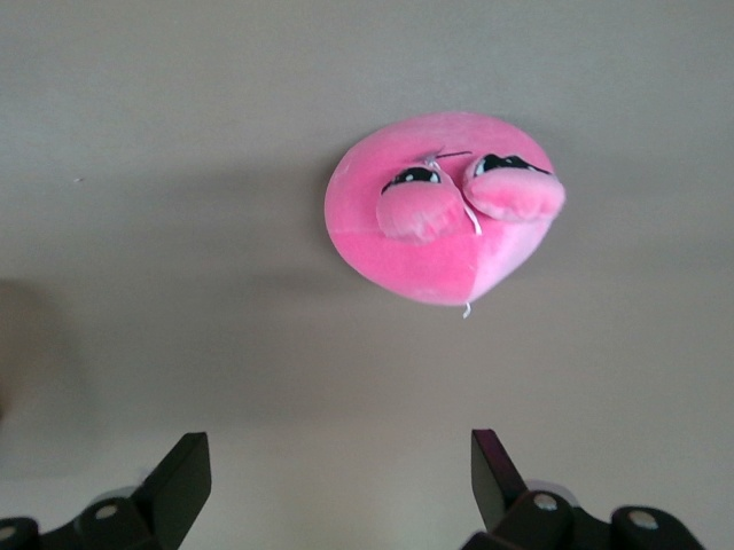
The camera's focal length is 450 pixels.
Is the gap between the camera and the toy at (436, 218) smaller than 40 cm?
yes
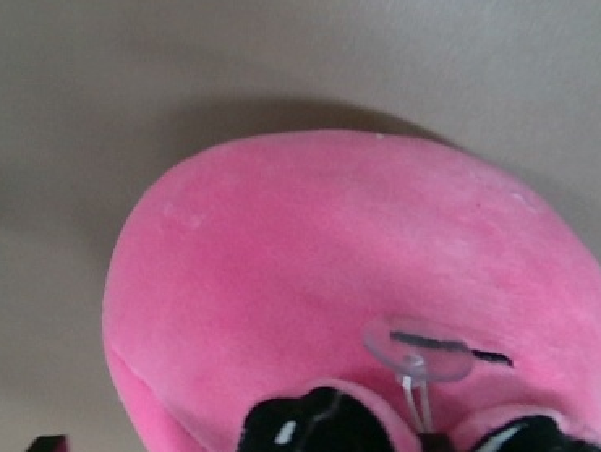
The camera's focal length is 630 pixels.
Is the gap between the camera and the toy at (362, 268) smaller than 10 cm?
no
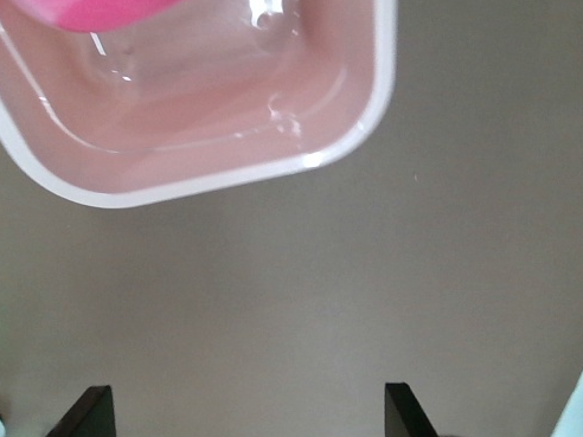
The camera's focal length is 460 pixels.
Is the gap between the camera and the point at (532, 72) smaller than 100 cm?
yes
